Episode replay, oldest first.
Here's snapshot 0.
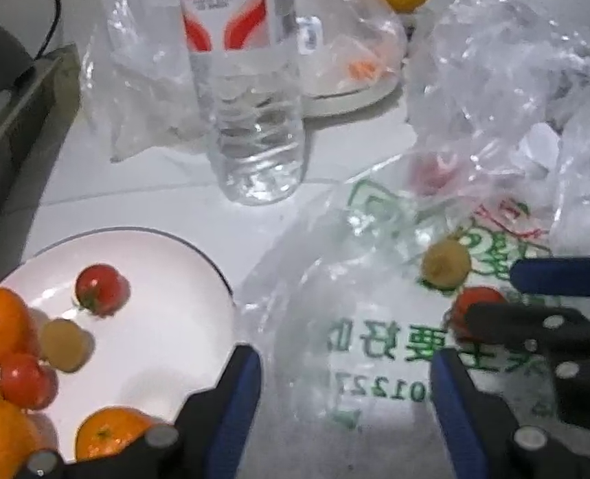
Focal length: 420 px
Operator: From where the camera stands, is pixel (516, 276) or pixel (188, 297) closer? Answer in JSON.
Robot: {"result": "pixel (516, 276)"}
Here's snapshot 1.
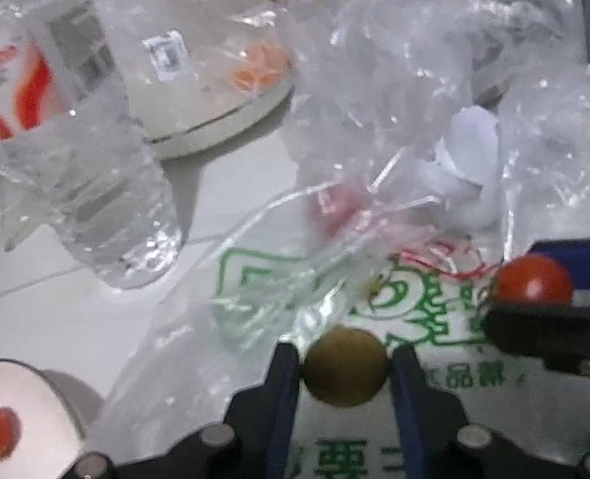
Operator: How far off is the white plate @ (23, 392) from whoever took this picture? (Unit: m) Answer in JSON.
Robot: {"result_m": 0.166}
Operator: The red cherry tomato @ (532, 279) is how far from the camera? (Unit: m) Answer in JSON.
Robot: {"result_m": 0.115}
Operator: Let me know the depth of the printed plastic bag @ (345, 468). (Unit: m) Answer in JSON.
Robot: {"result_m": 0.140}
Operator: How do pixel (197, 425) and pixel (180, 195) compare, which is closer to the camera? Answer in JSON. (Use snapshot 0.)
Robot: {"result": "pixel (197, 425)"}
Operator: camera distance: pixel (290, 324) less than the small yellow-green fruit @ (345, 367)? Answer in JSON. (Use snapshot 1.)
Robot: {"result": false}
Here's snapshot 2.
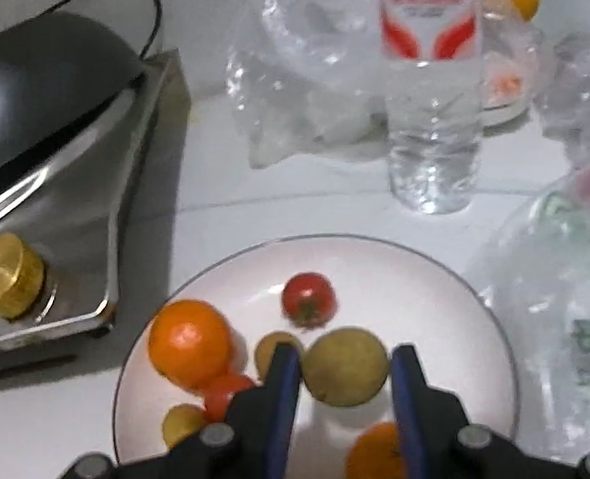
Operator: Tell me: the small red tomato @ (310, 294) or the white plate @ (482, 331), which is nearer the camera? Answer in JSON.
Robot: {"result": "white plate"}
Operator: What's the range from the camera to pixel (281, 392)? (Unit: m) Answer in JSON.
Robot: {"result_m": 0.097}
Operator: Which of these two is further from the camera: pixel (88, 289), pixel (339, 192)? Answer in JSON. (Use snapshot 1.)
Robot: {"result": "pixel (88, 289)"}
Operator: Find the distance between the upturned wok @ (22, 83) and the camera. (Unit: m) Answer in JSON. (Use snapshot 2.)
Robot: {"result_m": 0.273}
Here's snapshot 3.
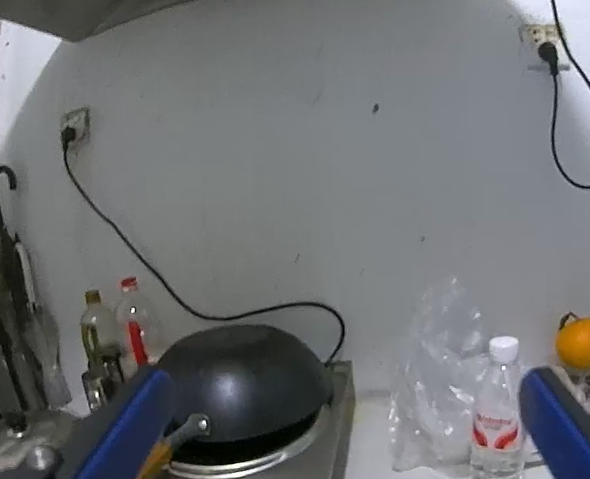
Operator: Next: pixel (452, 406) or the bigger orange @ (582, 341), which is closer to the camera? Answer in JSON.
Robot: {"result": "pixel (452, 406)"}
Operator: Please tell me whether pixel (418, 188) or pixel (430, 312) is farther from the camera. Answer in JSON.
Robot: {"result": "pixel (418, 188)"}
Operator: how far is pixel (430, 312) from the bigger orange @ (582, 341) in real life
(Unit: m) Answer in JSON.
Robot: {"result_m": 0.288}
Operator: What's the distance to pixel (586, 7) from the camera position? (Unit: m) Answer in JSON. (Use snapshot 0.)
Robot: {"result_m": 0.563}
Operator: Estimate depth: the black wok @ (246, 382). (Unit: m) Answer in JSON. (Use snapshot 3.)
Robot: {"result_m": 0.548}
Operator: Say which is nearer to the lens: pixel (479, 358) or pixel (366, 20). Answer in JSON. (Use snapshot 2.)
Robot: {"result": "pixel (479, 358)"}
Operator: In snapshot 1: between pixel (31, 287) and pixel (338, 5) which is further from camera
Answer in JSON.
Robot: {"result": "pixel (31, 287)"}
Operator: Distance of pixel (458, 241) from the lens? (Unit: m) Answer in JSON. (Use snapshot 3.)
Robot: {"result_m": 0.708}
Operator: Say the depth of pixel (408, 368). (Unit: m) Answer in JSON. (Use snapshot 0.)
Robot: {"result_m": 0.188}
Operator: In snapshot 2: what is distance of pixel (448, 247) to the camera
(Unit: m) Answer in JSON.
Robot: {"result_m": 0.254}
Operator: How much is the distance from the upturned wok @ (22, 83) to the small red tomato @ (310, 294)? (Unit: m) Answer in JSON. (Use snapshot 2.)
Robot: {"result_m": 0.286}
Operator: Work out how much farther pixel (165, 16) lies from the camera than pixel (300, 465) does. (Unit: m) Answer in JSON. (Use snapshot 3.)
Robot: {"result_m": 0.338}
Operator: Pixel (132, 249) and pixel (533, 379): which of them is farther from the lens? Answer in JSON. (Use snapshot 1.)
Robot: {"result": "pixel (132, 249)"}
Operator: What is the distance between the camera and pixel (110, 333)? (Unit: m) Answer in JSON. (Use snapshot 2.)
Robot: {"result_m": 0.250}
